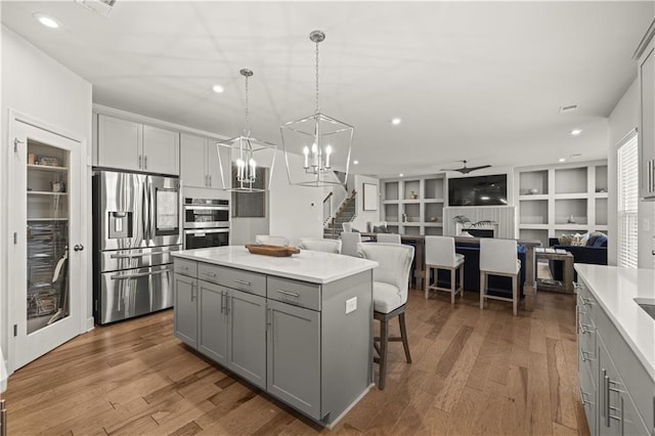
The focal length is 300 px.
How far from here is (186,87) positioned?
321cm

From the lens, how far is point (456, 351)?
2.87m

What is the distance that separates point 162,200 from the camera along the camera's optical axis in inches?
154

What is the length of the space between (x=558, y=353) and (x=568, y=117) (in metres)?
3.18

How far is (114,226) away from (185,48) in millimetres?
2253

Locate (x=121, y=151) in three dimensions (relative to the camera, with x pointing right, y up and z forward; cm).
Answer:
(-255, 82, 368)

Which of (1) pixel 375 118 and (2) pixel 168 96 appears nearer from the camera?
(2) pixel 168 96

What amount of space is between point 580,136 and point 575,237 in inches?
77.0

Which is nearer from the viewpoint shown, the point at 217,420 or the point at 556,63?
the point at 217,420

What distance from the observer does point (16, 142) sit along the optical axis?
2414 mm

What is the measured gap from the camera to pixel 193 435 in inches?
69.7

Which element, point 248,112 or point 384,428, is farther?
point 248,112

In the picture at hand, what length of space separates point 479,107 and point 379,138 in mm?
1846

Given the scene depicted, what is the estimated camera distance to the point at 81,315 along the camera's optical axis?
320 centimetres

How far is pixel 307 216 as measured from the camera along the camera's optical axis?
6.87 metres

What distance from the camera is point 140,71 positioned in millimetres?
2846

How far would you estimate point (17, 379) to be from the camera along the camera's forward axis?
7.72 feet

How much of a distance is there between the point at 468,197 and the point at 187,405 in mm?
9003

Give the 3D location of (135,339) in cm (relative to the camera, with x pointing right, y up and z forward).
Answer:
(-202, -127, 312)

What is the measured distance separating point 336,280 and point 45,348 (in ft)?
9.51

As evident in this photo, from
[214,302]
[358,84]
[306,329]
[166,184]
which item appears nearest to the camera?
[306,329]

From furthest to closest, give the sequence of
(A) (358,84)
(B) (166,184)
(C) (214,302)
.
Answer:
(B) (166,184) → (A) (358,84) → (C) (214,302)

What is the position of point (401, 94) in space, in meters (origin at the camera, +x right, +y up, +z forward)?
(0.85, 1.41, 3.39)
